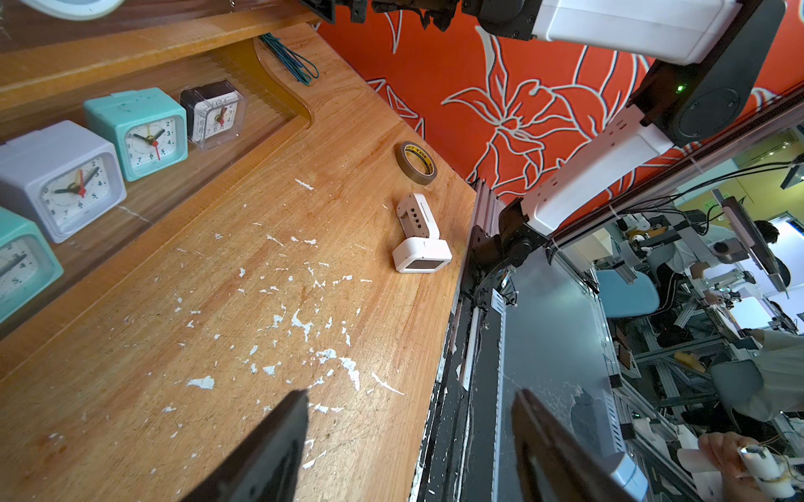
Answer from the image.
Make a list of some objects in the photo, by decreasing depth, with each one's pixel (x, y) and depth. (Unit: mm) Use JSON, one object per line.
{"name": "blue chair", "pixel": [619, 298], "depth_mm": 1504}
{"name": "brown tape roll", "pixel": [423, 176], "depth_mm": 587}
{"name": "green cable bundle", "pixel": [291, 60], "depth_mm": 507}
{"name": "teal alarm clock", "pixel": [147, 128], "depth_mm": 243}

